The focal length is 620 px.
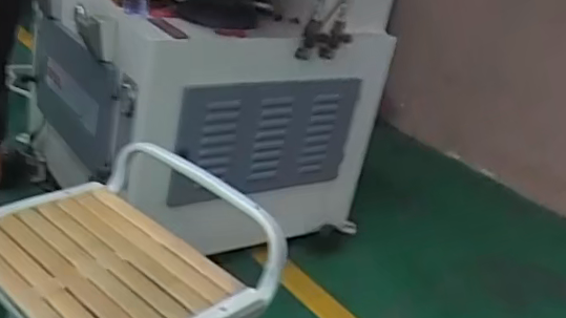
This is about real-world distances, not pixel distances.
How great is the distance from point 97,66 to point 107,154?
221 mm

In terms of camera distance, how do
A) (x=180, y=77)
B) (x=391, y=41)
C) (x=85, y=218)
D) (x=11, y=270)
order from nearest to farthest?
(x=11, y=270)
(x=85, y=218)
(x=180, y=77)
(x=391, y=41)

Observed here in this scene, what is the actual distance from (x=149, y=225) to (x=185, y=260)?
0.119 metres

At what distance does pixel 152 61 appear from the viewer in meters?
1.345

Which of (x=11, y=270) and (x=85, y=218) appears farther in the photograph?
(x=85, y=218)

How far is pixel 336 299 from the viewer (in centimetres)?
172.1

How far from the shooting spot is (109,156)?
1483 mm

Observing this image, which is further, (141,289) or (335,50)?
(335,50)

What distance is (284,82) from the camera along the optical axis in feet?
5.042

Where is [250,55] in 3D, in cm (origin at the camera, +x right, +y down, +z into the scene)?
(-7.6, -24.2, 144.3)

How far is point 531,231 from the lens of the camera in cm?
214.9

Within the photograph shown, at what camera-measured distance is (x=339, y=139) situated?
1738 mm

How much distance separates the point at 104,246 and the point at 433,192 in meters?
1.512

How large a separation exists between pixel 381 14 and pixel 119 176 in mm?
940

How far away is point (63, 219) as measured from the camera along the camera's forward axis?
36.61 inches

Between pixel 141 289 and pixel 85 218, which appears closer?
pixel 141 289

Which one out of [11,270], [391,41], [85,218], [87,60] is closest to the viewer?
[11,270]

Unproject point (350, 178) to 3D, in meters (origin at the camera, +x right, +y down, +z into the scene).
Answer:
(0.189, 0.056, 1.839)

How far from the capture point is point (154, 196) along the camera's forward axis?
1.484 meters

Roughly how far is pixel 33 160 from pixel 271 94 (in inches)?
34.65

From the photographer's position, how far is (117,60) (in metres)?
1.352

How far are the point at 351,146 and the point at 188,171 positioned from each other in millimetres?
869

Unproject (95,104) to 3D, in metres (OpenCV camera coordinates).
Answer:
(-0.487, -0.141, 1.564)
